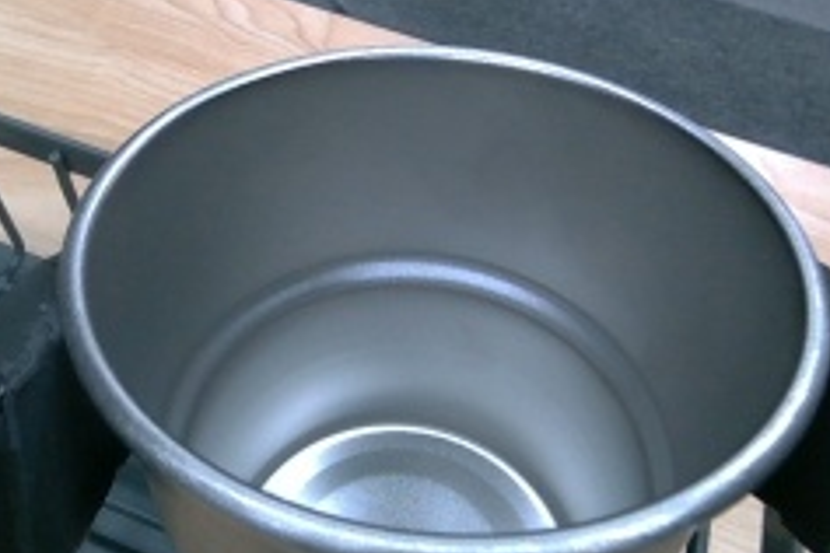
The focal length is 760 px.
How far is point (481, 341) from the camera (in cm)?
11.9
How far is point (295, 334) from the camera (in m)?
0.116
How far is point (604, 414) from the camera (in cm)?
10.4
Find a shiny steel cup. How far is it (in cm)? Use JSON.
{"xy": [446, 295], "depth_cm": 11.8}
